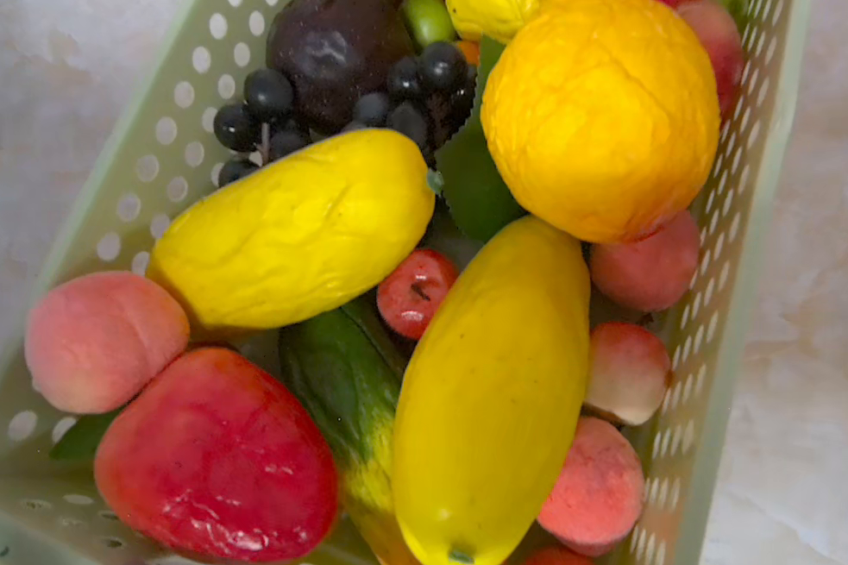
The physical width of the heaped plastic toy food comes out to 7.0 cm.
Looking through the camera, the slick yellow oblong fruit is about 15.7 cm away.
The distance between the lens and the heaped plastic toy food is 16.1 cm.
